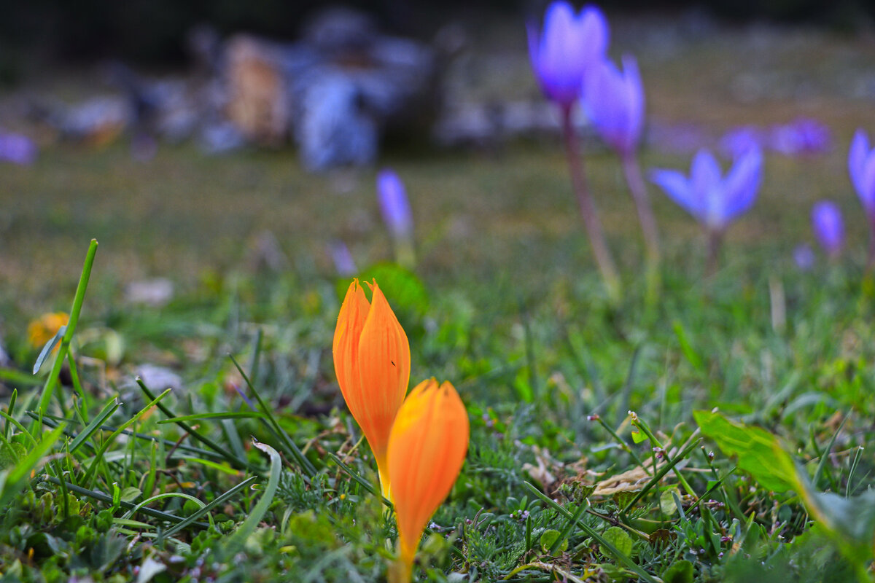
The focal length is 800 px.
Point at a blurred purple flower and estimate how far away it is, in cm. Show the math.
Location: (714, 188)
Edge pixels: (666, 193), (758, 183)
Apparent size = √((758 - 666)² + (193 - 183)²) = 93 px
True size ≈ 4.7 cm
Depth = focal length × true size / apparent size = 800 × 4.7 / 93 = 40.4 cm
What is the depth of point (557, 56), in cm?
35.0
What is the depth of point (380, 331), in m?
0.179
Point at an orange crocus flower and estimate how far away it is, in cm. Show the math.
Location: (372, 368)
Edge pixels: (356, 279), (388, 498)
Apparent size = √((388 - 356)² + (498 - 279)²) = 221 px
True size ≈ 5.0 cm
Depth = focal length × true size / apparent size = 800 × 5.0 / 221 = 18.1 cm
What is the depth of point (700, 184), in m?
0.410
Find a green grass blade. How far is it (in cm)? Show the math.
Location: (70, 328)
Edge pixels: (42, 412), (96, 240)
Apparent size = √((96 - 42)² + (412 - 240)²) = 180 px
True size ≈ 4.5 cm
Depth = focal length × true size / apparent size = 800 × 4.5 / 180 = 20.0 cm
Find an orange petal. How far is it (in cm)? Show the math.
Location: (425, 457)
Edge pixels: (404, 562), (436, 380)
Apparent size = √((436 - 404)² + (562 - 380)²) = 185 px
True size ≈ 3.8 cm
Depth = focal length × true size / apparent size = 800 × 3.8 / 185 = 16.4 cm
